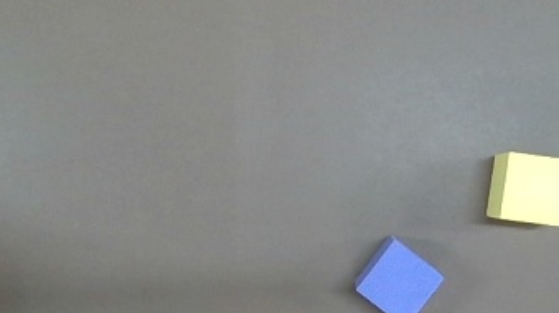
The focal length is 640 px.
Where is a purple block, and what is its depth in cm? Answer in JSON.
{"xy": [398, 279], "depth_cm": 59.5}
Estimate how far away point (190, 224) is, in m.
0.657
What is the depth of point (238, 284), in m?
0.662
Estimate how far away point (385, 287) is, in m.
0.596
